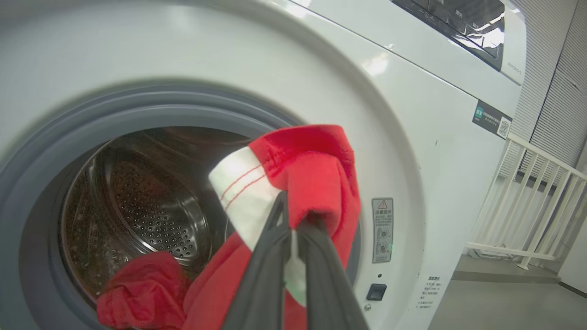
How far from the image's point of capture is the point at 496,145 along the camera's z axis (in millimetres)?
242

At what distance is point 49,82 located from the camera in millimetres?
139

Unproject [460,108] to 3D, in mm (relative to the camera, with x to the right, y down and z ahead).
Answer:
(167, -70, 219)

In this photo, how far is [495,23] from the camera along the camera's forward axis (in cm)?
21.8

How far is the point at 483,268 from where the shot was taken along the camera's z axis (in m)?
1.502

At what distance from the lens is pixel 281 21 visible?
164 mm

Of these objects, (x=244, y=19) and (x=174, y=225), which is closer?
(x=244, y=19)

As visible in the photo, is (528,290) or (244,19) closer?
(244,19)

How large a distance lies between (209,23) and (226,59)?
2.6cm

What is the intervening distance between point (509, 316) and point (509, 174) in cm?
88.1

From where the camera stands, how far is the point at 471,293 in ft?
4.188

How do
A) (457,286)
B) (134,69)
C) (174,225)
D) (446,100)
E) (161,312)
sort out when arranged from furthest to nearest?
(457,286) > (174,225) > (161,312) > (446,100) > (134,69)

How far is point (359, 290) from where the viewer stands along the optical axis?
26.3 cm

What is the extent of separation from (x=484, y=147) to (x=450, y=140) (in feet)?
0.168

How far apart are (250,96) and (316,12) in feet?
0.263

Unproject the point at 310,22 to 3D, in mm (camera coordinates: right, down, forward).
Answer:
(13, -117, 164)

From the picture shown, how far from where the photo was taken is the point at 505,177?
146.5 cm

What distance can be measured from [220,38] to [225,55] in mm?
12

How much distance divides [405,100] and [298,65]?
101 millimetres

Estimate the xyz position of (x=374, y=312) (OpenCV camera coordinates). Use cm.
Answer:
(10.0, 16.8, 27.6)

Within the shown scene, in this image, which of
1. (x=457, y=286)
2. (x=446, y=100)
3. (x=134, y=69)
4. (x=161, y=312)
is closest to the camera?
(x=134, y=69)

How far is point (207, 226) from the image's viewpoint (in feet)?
1.818

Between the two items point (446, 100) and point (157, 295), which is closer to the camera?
point (446, 100)
